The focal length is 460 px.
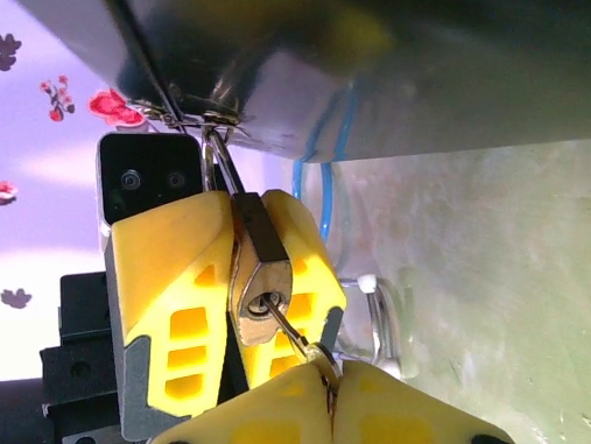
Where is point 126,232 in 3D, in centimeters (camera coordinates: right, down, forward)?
(-4.3, 0.3, 11.8)

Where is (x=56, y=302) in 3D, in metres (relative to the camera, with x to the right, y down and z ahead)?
(-0.374, 0.126, 0.732)

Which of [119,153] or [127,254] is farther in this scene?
[119,153]

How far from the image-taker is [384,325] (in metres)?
0.279

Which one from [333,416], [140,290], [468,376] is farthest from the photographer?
[468,376]

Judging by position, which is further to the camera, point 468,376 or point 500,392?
point 468,376

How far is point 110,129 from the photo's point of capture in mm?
723

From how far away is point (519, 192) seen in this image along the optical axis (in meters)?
0.153

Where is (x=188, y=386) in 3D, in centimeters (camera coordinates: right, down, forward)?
(-2.9, 4.5, 12.6)

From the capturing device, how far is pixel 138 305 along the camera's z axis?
107mm

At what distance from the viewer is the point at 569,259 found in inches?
5.23

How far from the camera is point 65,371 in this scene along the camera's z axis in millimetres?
151

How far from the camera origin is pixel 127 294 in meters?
0.110

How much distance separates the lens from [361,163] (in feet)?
1.032

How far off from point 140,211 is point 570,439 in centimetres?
17.2

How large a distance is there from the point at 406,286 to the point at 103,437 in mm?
166

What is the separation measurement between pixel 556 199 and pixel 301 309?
0.086 metres

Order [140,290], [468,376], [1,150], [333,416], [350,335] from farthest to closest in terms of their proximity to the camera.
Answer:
[1,150]
[350,335]
[468,376]
[140,290]
[333,416]

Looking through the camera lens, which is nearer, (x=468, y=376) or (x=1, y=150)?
(x=468, y=376)

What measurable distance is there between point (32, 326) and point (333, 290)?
748mm

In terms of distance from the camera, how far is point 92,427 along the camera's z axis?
148 millimetres

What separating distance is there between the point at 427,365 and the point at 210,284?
165mm

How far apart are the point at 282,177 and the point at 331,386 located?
22.83 inches
